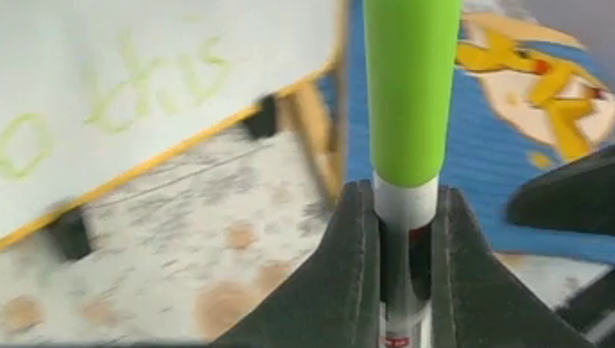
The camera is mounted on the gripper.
The spot at (585, 277) closer than 95 cm to the lens?

Yes

Which is closer to the camera if you compare the spot at (60, 304) and the spot at (397, 131)?

The spot at (397, 131)

How much distance separates the camera from the spot at (436, 97)?

10.0 cm

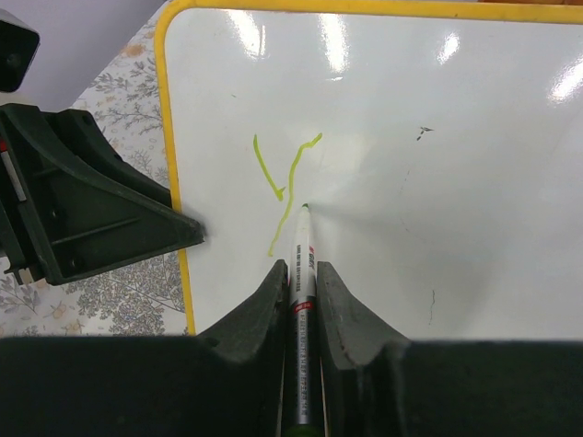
The spot at (152, 311) closer than 70 cm to the lens?

Yes

Which is closer to the camera if you compare the spot at (532, 94) and the spot at (16, 82)?

The spot at (532, 94)

How much distance separates the camera from the spot at (64, 292)?

42.4 cm

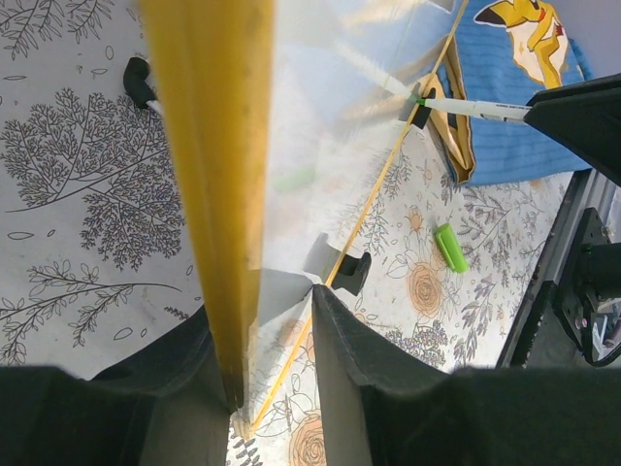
The spot at (458, 265) closer than 74 cm to the lens?

Yes

Which is closer to the camera if you compare the spot at (180, 278) and the spot at (589, 375)?

The spot at (589, 375)

How much distance separates the camera from the spot at (561, 245)?

49.1 cm

